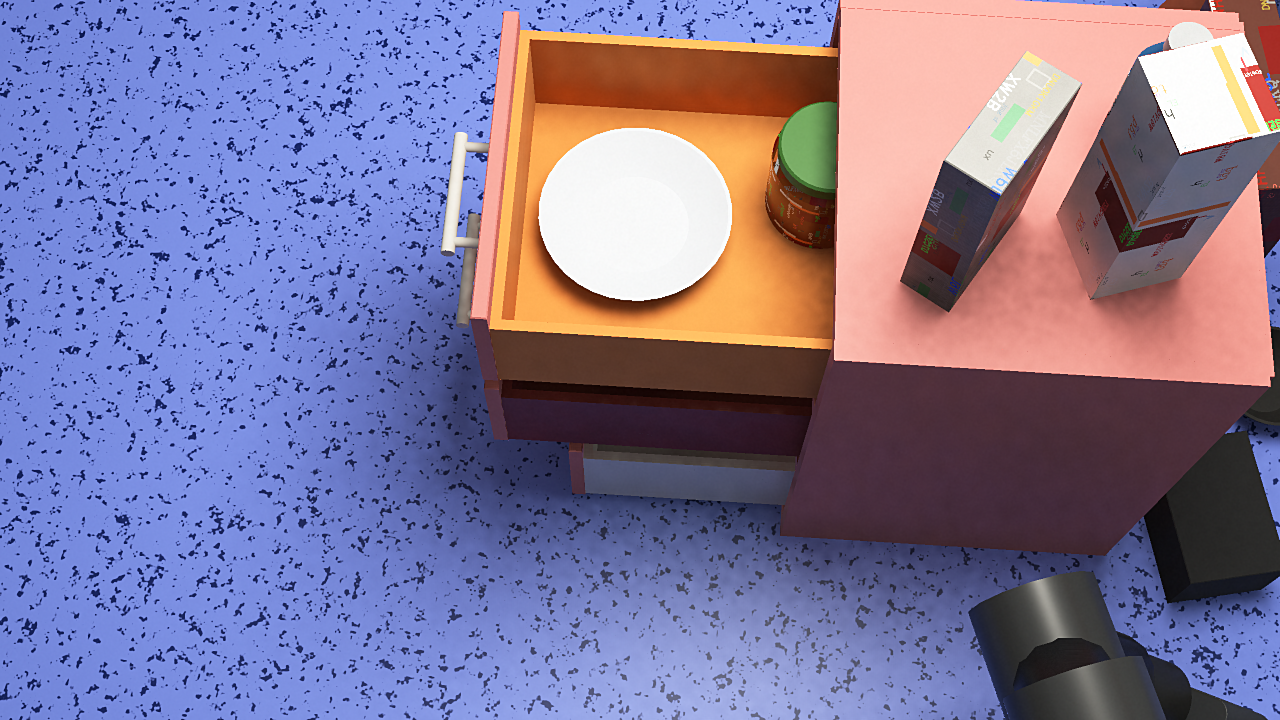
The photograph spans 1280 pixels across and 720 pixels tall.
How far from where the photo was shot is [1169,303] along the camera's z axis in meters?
1.189

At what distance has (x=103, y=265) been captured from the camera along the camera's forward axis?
167.0 centimetres

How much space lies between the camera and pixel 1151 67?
101.7 centimetres

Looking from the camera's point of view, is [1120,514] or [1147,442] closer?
[1147,442]

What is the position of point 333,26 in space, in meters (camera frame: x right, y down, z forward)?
(-0.324, -0.352, 1.778)

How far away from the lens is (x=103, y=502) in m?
1.577

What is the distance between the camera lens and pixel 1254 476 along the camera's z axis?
4.997ft

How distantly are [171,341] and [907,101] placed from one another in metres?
0.782

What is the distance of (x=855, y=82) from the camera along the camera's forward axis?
1255mm

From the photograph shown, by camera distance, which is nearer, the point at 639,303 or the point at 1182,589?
the point at 639,303

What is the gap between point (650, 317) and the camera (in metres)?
1.330

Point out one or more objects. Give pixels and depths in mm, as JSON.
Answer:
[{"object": "plate", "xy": [635, 214], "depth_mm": 1360}]

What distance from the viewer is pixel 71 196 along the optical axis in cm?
169.9

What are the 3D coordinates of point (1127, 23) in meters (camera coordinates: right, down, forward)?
(0.370, -0.255, 1.277)

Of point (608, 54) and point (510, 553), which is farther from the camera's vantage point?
point (510, 553)

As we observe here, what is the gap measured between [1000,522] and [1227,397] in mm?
338

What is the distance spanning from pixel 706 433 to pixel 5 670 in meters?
0.675

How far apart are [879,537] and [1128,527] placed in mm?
222
